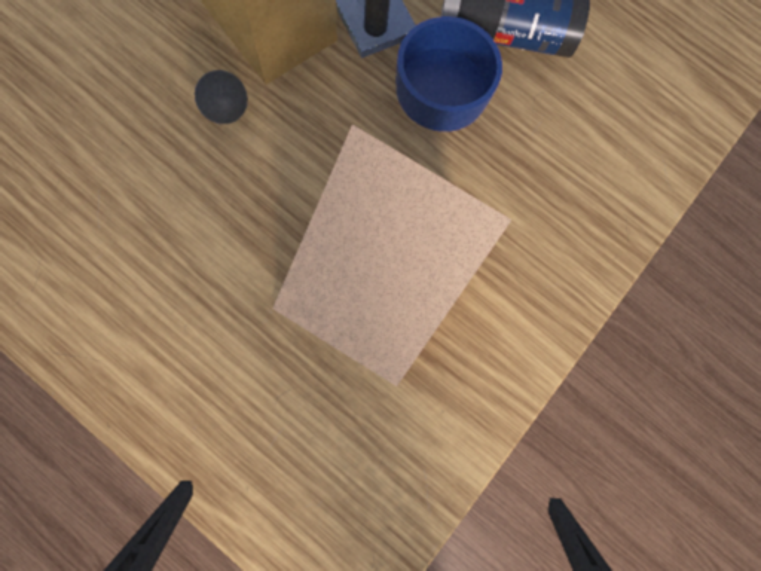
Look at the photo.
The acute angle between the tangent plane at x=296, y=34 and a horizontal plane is 90°.
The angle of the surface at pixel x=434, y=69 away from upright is 90°.
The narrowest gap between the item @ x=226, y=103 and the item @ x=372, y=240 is 10.9 cm.
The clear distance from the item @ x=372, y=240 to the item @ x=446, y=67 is 8.5 cm.
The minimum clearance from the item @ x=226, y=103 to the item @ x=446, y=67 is 12.7 cm.
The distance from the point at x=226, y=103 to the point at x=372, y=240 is 17.2 cm.
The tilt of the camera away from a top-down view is 12°.
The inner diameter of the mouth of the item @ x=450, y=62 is 7.9 cm.
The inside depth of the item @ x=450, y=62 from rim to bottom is 3.4 cm.
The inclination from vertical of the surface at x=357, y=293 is 45°.
